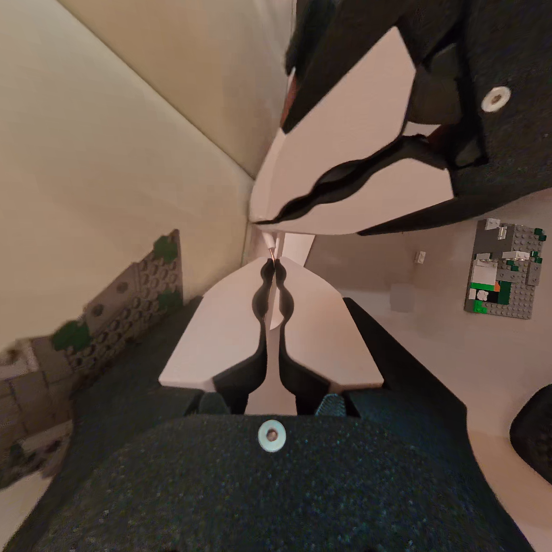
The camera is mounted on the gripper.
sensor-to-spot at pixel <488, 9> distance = 5.2 centimetres
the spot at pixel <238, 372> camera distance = 6.7 centimetres
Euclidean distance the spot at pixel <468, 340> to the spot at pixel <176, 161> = 42.6 centimetres
